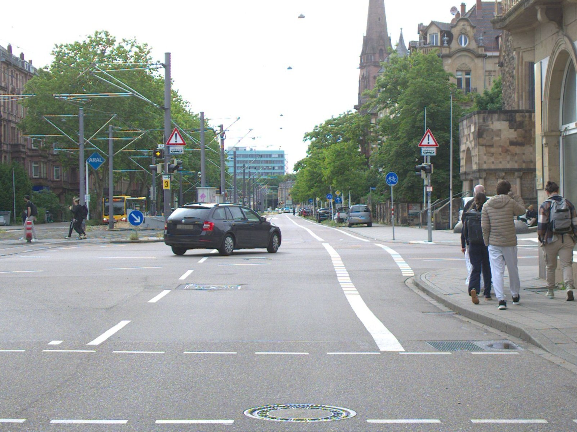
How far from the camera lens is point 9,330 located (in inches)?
565

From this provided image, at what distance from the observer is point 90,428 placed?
26.7ft

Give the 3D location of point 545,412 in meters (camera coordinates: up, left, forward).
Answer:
(-1.40, -1.83, 8.83)

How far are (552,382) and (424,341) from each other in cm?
328

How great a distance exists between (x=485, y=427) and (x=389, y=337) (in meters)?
5.94

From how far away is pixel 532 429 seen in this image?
8155 millimetres

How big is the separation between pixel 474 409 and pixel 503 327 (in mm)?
6512

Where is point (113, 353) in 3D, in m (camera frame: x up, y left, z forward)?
(-1.33, 1.71, 12.02)

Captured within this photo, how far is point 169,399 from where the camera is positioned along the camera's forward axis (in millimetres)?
9368

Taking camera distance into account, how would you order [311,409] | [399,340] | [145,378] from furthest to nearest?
[399,340]
[145,378]
[311,409]

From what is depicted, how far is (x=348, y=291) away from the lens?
72.4 feet

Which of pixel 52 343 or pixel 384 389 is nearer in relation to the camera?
pixel 384 389

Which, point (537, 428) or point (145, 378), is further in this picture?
point (145, 378)

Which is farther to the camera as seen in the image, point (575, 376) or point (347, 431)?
point (575, 376)

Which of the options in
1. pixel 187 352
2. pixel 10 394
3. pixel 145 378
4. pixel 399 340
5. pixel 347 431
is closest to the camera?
pixel 347 431

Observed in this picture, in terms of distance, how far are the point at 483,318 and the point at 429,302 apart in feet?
10.7

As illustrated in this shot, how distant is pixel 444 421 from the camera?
8402 mm

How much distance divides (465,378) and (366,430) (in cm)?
269

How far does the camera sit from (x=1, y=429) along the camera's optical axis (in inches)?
315

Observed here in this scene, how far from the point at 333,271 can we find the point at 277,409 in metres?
18.8

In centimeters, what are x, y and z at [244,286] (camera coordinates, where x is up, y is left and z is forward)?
(-129, 81, 2263)

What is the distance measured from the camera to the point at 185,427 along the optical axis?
26.6 feet

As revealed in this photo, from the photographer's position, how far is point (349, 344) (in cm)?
1323
